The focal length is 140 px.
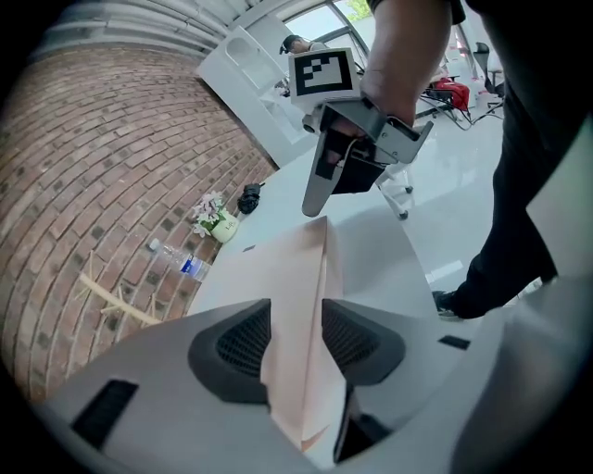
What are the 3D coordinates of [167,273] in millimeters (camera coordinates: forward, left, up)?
(369, 440, -139)

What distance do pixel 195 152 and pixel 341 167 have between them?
864 millimetres

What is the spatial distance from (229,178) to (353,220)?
32.57 inches

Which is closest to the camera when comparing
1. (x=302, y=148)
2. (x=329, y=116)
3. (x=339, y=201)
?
(x=329, y=116)

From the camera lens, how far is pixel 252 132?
109.2cm

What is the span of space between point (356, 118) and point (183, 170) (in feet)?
2.501

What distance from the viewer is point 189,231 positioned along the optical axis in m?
0.493

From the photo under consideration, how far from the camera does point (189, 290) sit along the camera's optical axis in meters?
0.414

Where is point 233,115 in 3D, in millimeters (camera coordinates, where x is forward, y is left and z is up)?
(1030, 587, 1120)

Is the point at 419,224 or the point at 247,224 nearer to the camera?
the point at 247,224

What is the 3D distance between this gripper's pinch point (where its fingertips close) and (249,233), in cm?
41.0

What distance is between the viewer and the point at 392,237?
18.6 centimetres

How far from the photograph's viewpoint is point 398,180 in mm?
1017

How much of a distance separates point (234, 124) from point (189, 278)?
1.335m

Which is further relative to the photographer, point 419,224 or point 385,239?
point 419,224

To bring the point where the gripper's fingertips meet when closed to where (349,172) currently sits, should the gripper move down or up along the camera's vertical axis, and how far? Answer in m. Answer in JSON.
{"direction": "up", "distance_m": 0.131}

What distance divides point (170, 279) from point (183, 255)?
126 millimetres

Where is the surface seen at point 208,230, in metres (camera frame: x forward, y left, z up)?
(0.506, 0.351, 0.012)

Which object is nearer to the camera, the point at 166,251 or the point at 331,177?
the point at 331,177

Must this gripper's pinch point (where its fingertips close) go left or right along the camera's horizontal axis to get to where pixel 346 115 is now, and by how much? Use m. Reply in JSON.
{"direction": "right", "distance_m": 0.037}

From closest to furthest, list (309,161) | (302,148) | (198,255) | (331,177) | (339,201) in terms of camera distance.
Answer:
(331,177) < (339,201) < (198,255) < (309,161) < (302,148)

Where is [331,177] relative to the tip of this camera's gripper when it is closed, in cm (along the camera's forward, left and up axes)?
(3.6, -3.1, 11.5)

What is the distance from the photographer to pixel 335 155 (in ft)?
0.436

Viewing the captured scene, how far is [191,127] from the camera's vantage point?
61.8cm

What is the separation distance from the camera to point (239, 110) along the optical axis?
0.943 meters

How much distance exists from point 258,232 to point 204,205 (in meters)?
0.257

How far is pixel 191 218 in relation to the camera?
0.516 metres
